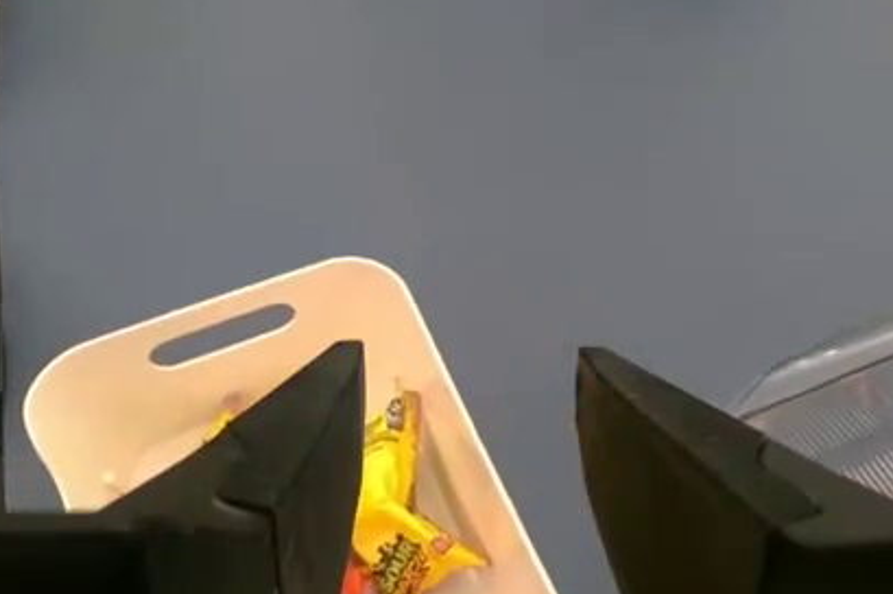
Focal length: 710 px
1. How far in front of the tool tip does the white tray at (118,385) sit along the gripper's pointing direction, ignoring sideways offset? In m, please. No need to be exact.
0.14
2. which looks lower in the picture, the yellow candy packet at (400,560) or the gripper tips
the yellow candy packet at (400,560)
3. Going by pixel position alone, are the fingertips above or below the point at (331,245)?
below
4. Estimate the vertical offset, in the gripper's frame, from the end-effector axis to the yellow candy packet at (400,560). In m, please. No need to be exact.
down 0.14
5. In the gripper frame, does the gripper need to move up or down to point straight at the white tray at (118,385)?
down
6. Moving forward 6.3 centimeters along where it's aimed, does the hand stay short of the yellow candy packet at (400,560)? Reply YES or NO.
YES
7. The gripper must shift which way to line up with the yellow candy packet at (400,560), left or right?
left
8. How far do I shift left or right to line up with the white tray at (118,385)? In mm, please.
left 121
